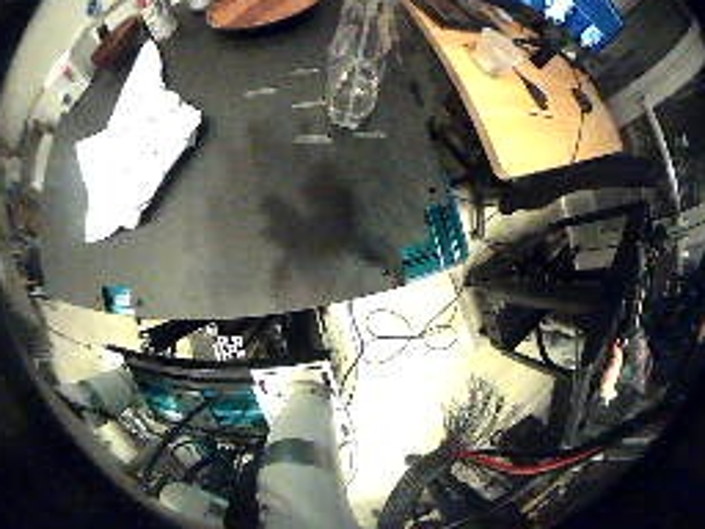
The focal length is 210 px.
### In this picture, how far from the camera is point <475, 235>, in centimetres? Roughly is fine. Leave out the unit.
114

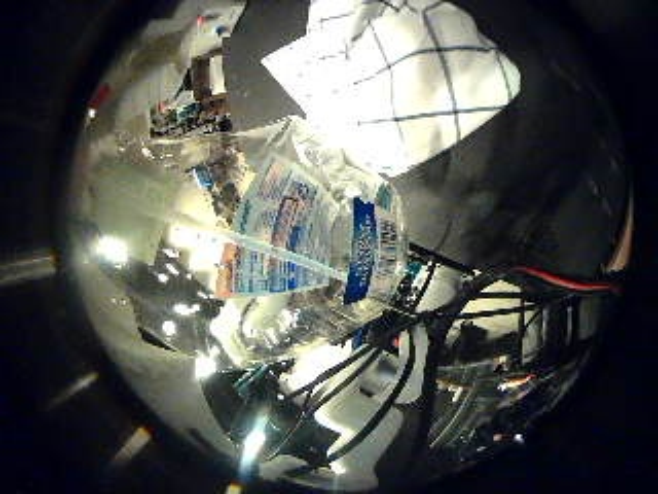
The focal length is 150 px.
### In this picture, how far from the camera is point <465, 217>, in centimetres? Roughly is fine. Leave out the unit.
19

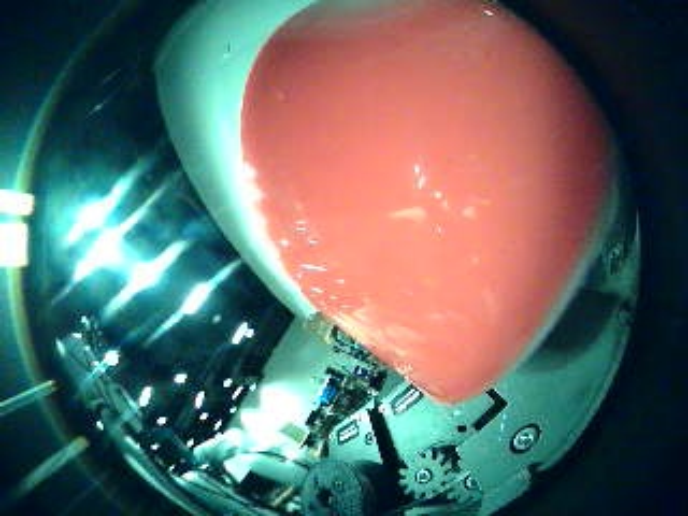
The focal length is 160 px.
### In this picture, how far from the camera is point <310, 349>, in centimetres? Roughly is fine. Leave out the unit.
468

